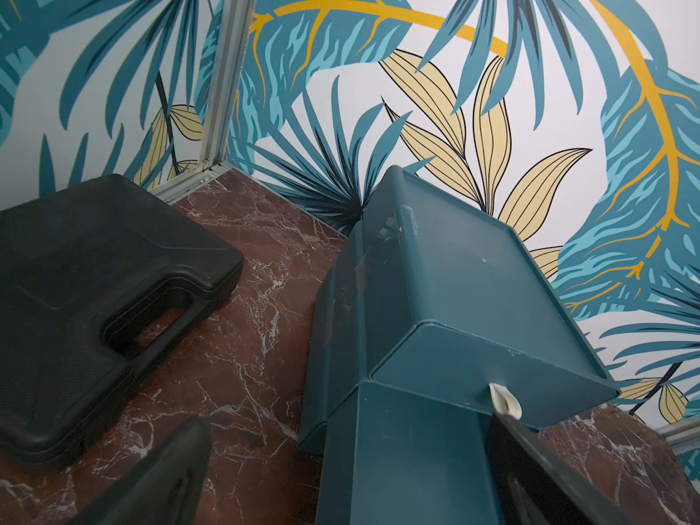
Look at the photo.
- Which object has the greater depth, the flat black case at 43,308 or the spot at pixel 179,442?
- the flat black case at 43,308
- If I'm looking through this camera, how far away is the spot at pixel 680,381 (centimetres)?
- 63.6 centimetres
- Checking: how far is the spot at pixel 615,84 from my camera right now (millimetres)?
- 422 millimetres
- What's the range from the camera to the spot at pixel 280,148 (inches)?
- 22.9 inches
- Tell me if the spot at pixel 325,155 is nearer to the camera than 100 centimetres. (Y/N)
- Y
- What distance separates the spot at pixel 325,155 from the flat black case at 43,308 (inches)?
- 17.7 inches
